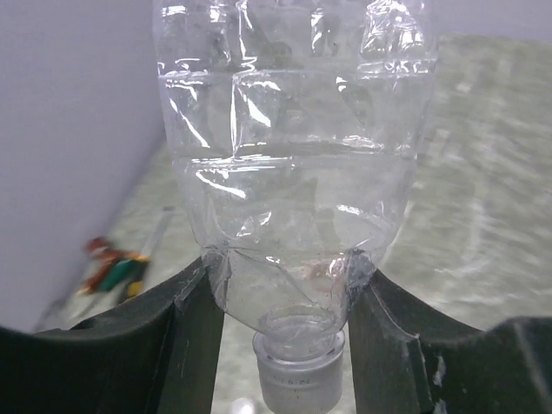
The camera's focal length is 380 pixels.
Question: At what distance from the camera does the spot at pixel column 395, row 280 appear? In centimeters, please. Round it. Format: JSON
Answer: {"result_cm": 46}

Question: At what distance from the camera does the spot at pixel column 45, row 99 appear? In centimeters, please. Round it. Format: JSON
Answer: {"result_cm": 62}

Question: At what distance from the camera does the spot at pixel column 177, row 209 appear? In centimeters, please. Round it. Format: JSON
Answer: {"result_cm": 69}

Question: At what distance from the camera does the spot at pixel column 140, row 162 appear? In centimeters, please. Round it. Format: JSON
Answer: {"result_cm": 77}

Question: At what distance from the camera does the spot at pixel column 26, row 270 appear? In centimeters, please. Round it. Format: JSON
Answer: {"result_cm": 68}

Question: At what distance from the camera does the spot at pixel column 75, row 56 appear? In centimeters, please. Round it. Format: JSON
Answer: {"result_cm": 63}

